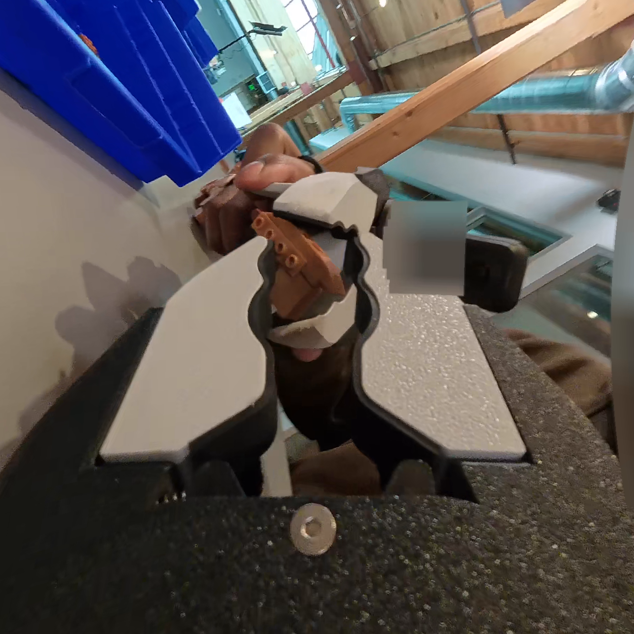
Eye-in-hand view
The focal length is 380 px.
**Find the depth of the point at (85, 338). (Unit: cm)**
Looks like 17.4 cm.

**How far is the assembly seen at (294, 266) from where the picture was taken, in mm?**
About 136 mm from the camera.

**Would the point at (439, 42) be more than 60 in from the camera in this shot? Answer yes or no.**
yes

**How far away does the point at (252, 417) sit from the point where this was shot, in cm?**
It's 7.3 cm away.

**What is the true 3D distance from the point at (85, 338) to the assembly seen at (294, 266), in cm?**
About 10.6 cm apart.

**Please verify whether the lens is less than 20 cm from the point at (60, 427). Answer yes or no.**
yes

